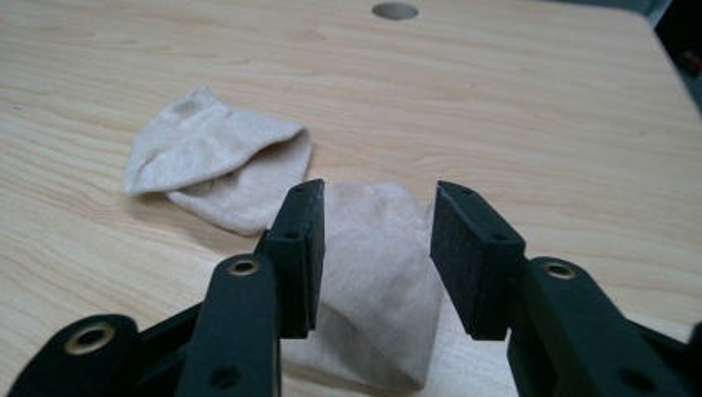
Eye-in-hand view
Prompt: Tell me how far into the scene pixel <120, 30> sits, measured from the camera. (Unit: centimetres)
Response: Roughly 34.4 centimetres from the viewpoint.

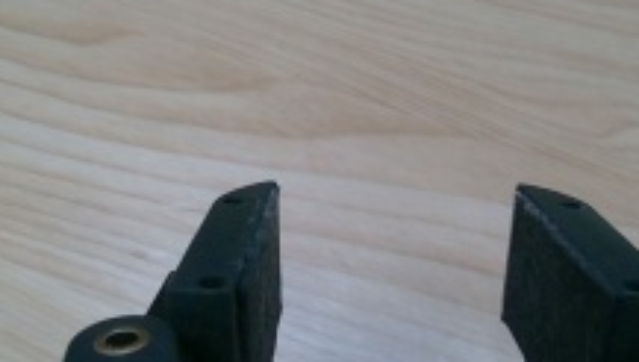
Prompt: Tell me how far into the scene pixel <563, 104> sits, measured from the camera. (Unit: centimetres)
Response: Roughly 18.5 centimetres from the viewpoint.

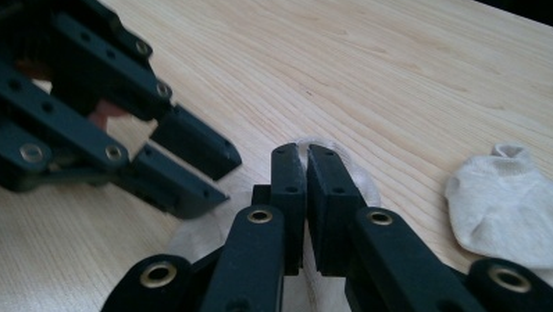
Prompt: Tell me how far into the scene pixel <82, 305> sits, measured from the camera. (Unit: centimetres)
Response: Roughly 13.3 centimetres from the viewpoint.

